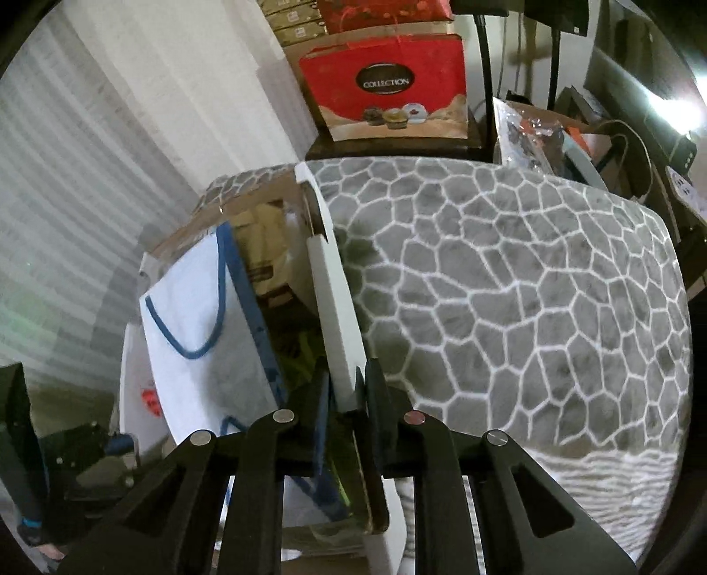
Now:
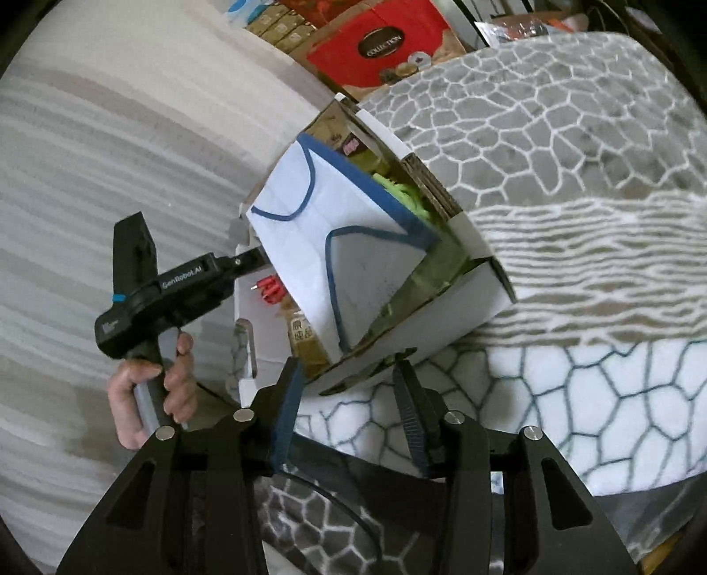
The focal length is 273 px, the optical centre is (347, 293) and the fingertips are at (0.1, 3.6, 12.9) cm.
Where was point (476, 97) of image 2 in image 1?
[470, 246]
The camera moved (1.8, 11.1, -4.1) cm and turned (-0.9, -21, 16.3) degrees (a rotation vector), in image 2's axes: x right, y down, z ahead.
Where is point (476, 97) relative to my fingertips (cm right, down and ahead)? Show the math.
Same point in image 1: (470, 246)
Lens distortion: too large to triangulate
Depth ≈ 18.4 cm
Right of the camera ≈ 12.0 cm
Down from the camera ≈ -18.2 cm
From the fingertips = (right, down, depth) - fingertips = (12.0, -18.2, 18.4) - (0.1, 3.6, 12.9) = (11.9, -21.8, 5.5) cm
Between the fingers? no
